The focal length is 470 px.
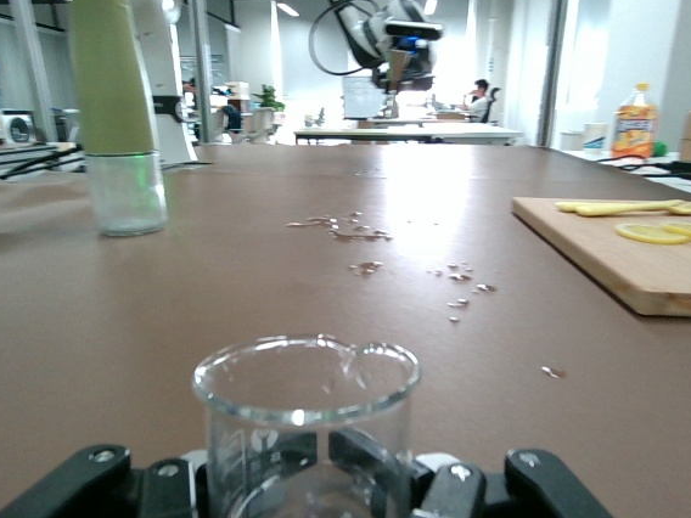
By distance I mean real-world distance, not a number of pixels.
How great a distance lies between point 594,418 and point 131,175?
0.459 metres

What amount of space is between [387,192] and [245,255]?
0.359 metres

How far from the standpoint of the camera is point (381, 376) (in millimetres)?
187

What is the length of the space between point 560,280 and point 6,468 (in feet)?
1.158

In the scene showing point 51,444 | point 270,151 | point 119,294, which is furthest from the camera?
point 270,151

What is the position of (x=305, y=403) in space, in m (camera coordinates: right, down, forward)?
(-0.013, 0.048, 0.159)

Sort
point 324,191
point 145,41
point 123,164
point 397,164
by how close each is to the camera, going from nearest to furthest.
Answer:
point 123,164, point 324,191, point 145,41, point 397,164

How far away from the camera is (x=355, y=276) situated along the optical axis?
37.7 cm

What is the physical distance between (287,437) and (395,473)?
0.029m

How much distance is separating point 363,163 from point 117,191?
71.3 cm

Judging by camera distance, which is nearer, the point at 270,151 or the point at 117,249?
the point at 117,249

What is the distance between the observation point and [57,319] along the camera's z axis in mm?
303

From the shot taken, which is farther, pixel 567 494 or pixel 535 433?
pixel 535 433

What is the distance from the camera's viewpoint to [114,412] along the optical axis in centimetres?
21.0

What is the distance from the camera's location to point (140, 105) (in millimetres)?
480

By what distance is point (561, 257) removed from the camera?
1.382ft

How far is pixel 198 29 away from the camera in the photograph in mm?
1598

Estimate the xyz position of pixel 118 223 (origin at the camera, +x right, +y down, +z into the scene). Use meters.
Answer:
(-0.234, -0.037, 0.492)

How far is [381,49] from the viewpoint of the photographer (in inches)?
32.55

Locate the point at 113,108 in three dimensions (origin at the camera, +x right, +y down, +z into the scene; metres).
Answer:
(-0.225, -0.146, 0.461)

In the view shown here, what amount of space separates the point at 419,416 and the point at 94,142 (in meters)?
0.426

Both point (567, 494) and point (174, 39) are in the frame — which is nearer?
point (567, 494)

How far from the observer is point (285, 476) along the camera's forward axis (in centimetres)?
11.0
